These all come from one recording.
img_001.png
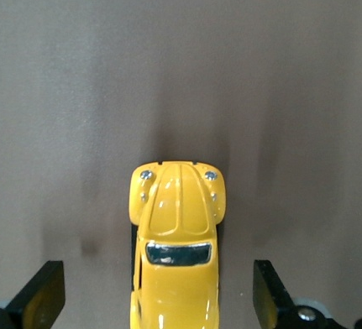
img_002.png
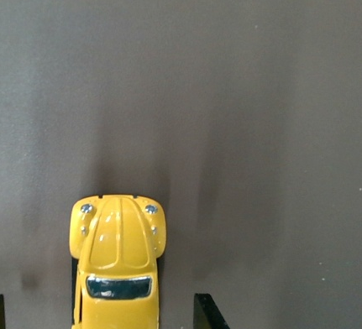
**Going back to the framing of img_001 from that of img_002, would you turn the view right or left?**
Left

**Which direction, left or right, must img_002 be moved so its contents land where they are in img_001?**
Right

